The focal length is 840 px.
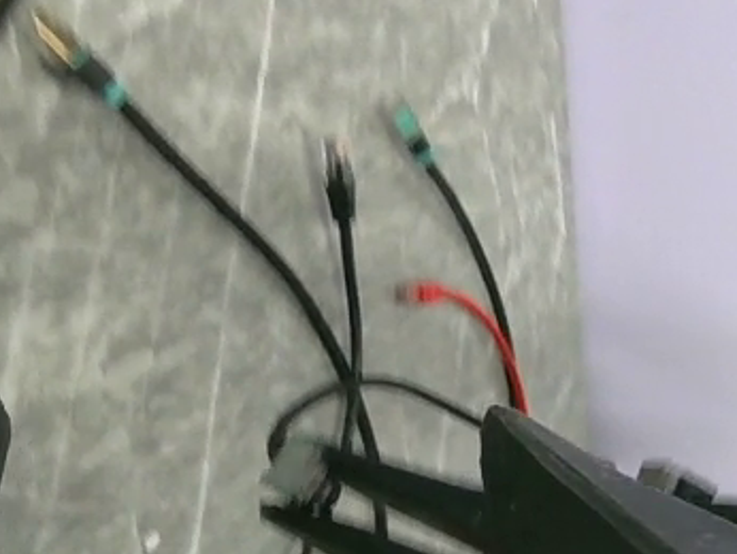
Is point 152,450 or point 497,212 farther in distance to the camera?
point 497,212

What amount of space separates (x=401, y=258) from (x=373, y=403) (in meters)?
0.088

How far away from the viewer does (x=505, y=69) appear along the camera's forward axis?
0.632 m

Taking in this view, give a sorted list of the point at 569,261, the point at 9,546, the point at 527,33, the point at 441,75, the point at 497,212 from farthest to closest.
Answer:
the point at 569,261 > the point at 527,33 > the point at 497,212 > the point at 441,75 > the point at 9,546

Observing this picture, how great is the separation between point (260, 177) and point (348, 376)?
118 mm

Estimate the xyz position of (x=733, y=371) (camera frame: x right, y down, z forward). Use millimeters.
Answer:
(311, 82, 748)

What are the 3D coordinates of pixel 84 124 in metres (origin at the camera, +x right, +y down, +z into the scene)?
(-0.107, -0.058, 0.308)

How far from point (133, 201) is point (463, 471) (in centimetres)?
32.5

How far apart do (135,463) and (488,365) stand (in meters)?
0.325

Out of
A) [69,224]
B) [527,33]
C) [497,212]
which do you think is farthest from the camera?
[527,33]

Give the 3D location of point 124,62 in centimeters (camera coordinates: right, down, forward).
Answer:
(-9.6, -8.5, 32.5)

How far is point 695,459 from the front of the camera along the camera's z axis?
2.552 ft

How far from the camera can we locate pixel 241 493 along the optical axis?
37.6cm

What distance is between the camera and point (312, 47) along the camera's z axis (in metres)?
0.430

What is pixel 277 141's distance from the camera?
0.405m

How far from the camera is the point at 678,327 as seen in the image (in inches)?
30.14

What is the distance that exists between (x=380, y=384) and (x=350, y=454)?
0.291 meters

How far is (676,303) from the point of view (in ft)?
2.503

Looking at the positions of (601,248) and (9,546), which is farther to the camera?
(601,248)

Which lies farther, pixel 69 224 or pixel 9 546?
pixel 69 224

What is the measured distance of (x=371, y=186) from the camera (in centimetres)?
47.5

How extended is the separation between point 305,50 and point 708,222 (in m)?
0.451

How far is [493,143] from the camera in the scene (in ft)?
1.998
